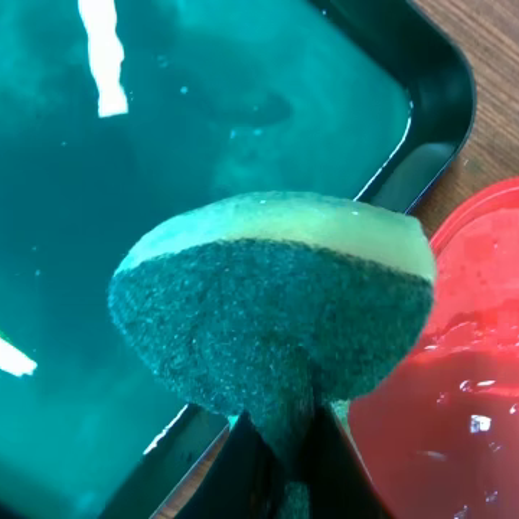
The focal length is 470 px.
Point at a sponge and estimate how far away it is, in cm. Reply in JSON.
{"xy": [271, 289], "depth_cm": 7.3}
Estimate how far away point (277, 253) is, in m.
0.070
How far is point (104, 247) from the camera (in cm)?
19.1
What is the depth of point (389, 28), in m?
0.163
